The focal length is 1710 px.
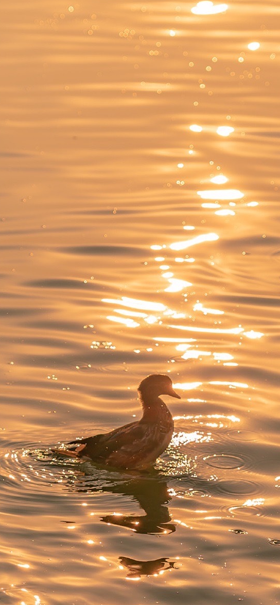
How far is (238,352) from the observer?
15.1 meters

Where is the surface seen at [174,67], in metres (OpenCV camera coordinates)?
(0.49, -3.38, 24.63)

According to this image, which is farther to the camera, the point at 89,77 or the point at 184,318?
the point at 89,77

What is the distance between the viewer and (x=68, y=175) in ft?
64.2

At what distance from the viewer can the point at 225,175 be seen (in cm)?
1982

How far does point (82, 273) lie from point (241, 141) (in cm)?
500

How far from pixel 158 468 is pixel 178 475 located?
0.58 ft

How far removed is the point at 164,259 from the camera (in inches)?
678

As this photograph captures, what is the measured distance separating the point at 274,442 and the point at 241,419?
0.46 meters

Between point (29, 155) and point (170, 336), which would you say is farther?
point (29, 155)

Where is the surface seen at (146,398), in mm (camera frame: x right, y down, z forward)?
(48, 718, 12765)

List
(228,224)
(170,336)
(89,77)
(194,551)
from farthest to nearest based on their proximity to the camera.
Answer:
(89,77)
(228,224)
(170,336)
(194,551)

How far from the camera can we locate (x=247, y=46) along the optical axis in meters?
25.8

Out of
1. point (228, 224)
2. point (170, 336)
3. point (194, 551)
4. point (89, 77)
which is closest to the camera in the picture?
point (194, 551)

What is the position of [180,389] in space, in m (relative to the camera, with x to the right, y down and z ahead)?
(0.34, 0.72, 14.13)

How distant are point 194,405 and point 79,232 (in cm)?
445

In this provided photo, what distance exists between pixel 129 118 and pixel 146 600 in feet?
38.9

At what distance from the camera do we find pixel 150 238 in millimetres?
17795

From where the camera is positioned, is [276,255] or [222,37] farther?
[222,37]

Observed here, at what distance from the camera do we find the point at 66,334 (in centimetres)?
1531

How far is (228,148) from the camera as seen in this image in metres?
20.8

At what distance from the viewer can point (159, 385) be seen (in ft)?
42.2

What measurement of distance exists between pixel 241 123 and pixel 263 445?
9316 mm
